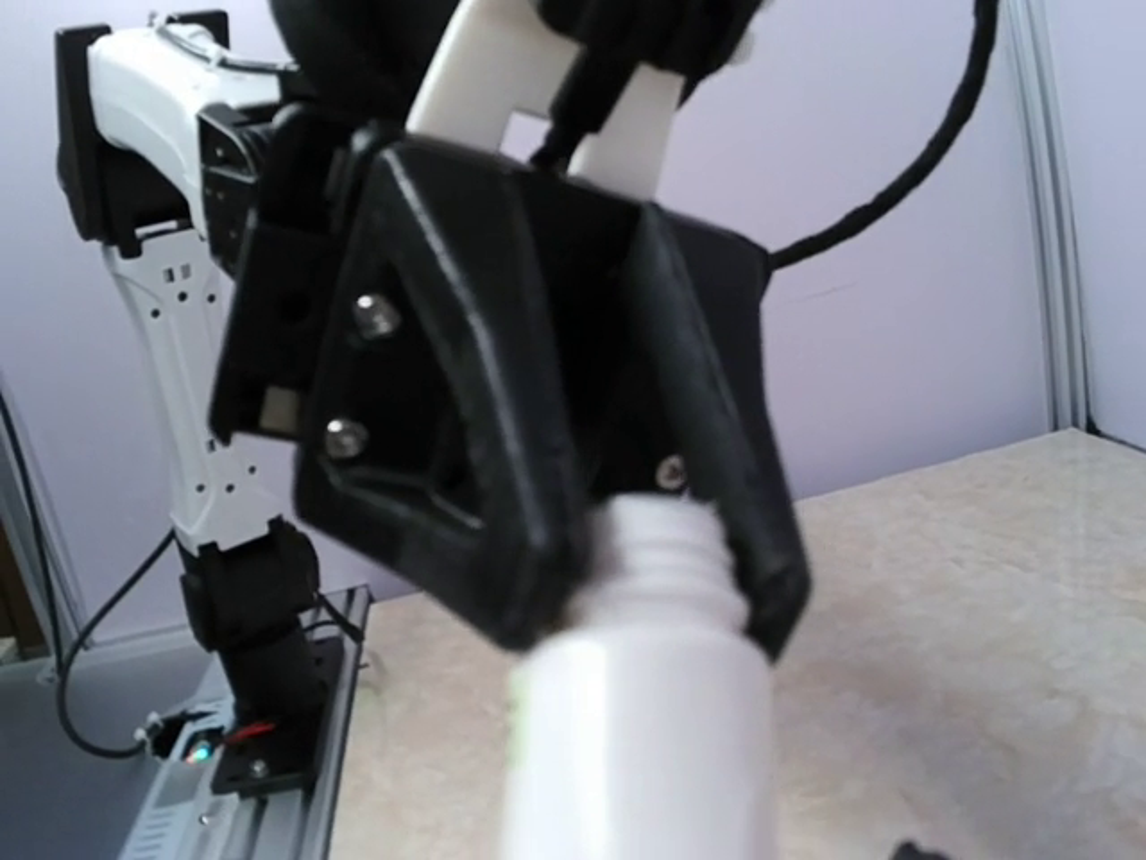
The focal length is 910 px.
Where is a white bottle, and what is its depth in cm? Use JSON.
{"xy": [641, 706], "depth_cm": 8.3}
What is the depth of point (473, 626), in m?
0.10
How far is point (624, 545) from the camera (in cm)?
9.5
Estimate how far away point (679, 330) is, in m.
0.13
